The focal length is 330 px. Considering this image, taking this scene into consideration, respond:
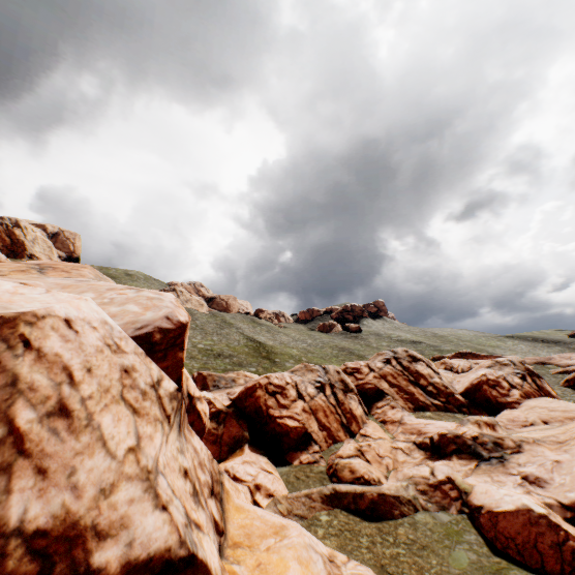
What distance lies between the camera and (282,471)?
86.8 feet

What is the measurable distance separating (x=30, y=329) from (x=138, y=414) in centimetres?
311

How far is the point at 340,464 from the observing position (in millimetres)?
26320

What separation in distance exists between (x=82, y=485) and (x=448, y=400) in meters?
44.4

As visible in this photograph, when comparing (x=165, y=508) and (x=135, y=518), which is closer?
(x=135, y=518)

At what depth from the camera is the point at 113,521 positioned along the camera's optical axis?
6265 mm

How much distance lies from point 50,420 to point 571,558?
25.3 meters

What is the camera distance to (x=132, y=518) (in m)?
6.58

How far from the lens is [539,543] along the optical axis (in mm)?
17876

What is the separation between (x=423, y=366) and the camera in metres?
46.3

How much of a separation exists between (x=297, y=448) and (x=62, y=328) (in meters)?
26.1

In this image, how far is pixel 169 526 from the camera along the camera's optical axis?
7.07 metres

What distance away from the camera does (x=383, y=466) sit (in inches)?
1065

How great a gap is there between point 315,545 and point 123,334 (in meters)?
10.2

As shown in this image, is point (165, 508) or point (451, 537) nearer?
point (165, 508)

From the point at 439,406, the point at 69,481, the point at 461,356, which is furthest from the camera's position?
the point at 461,356

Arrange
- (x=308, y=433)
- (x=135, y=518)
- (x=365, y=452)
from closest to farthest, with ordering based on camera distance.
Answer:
(x=135, y=518)
(x=365, y=452)
(x=308, y=433)

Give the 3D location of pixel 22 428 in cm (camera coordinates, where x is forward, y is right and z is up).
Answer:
(576, -464, -249)

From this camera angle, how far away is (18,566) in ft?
16.1

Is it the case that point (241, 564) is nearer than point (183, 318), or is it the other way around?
point (241, 564)

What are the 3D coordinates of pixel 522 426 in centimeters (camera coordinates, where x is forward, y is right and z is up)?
(3512, 2559, -1526)

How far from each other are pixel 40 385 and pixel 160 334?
279 inches

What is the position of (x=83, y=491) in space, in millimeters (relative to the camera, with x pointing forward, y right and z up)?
(6120, -3825, -3855)
